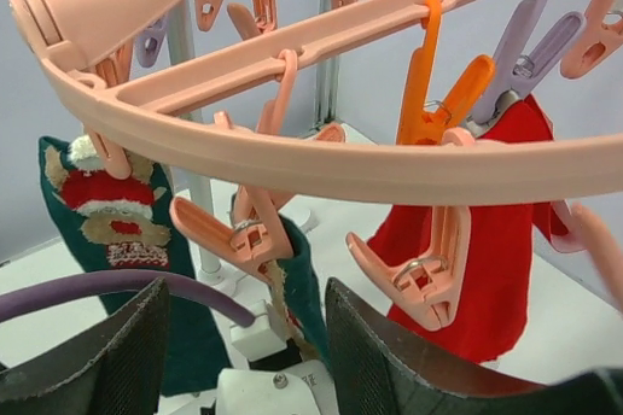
Q: In this picture, the clip at (604, 38) is left of the gripper or right?
A) right
B) left
A: A) right
Q: What's the spacing between the jaw tips and the teal sock at (112, 223)?
A) 87 millimeters
B) 52 millimeters
C) 145 millimeters
D) 31 millimeters
A: C) 145 millimeters
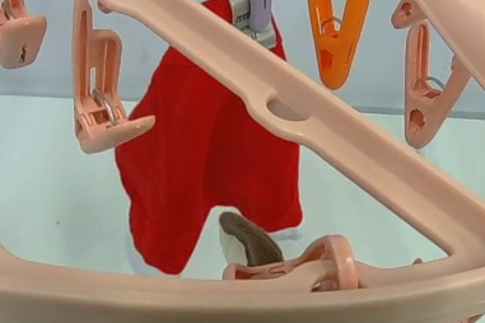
Q: In this picture, the small pink clip at (17, 32) is left of the gripper or right?
A) right
B) left
A: B) left
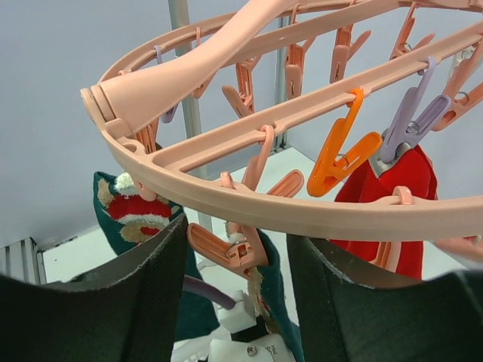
Q: In this picture, the clip at (329, 171) is left of the gripper or right?
A) left
B) right
A: B) right
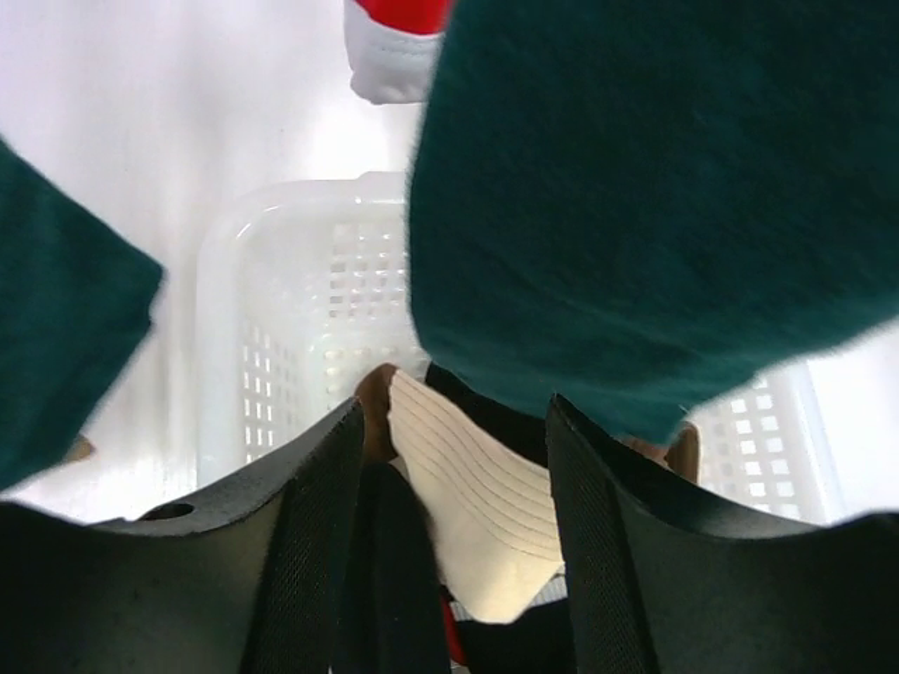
Q: In this picture, the white basket at (301, 281) is left of the gripper or right?
A) right
B) left
A: B) left
